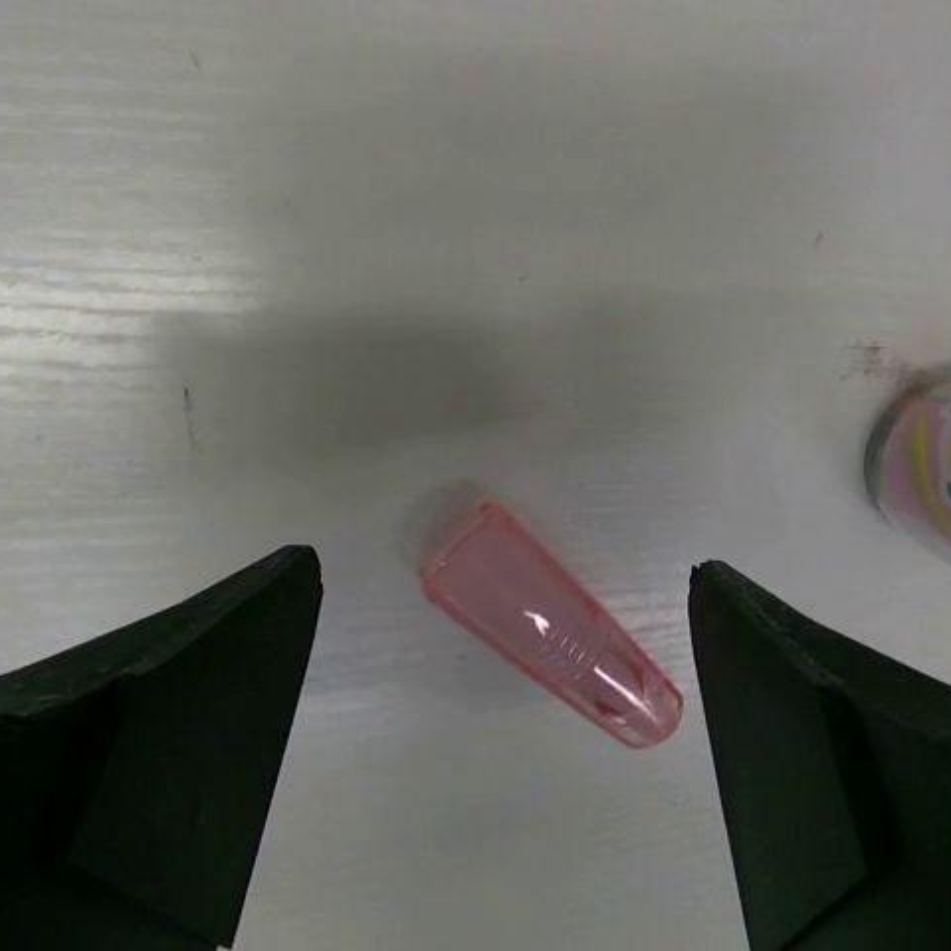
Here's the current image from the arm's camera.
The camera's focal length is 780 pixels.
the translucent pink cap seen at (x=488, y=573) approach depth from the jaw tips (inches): 0.6
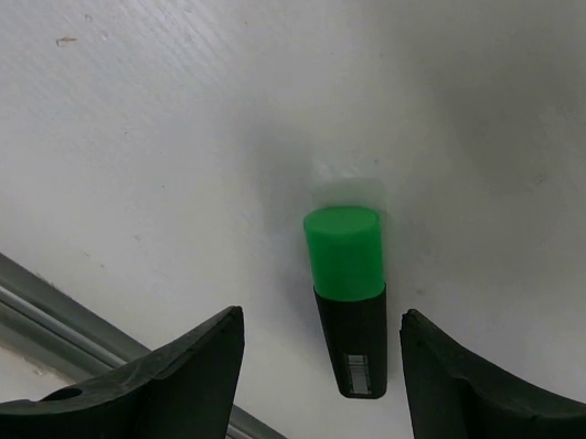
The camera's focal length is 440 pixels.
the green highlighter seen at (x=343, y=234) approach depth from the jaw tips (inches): 0.7
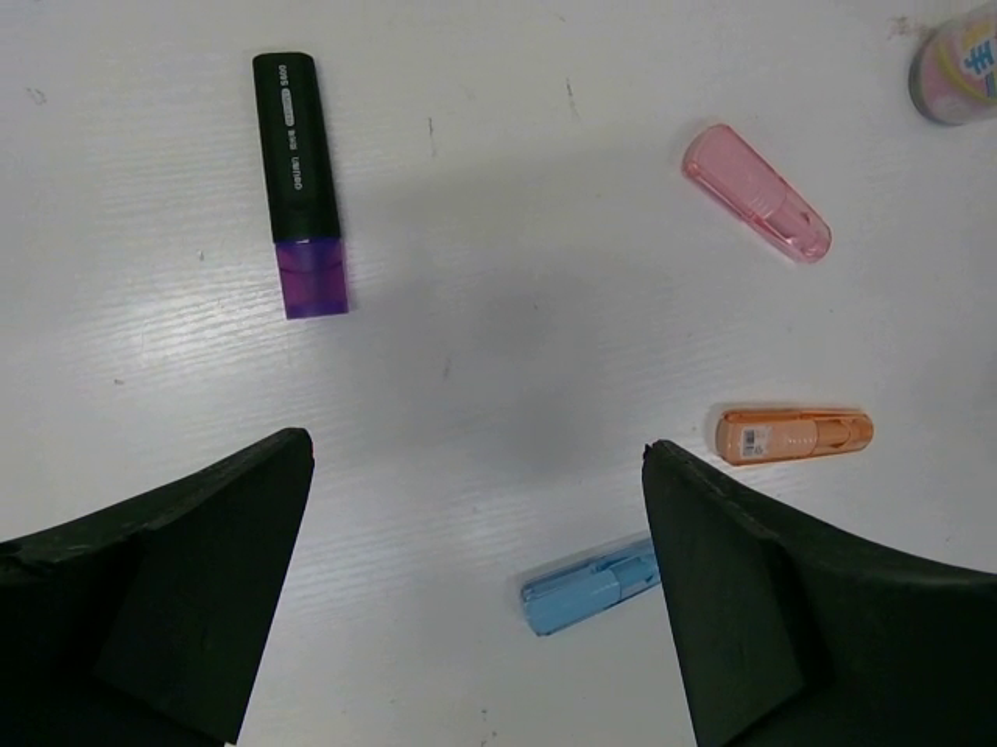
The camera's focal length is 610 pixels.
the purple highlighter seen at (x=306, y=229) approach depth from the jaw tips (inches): 4.8
